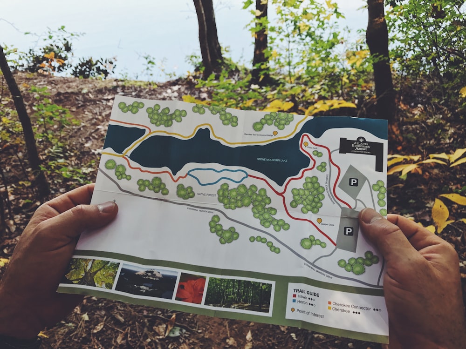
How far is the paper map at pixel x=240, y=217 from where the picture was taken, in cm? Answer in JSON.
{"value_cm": 30.5}
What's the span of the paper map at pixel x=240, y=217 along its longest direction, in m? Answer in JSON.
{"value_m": 0.270}
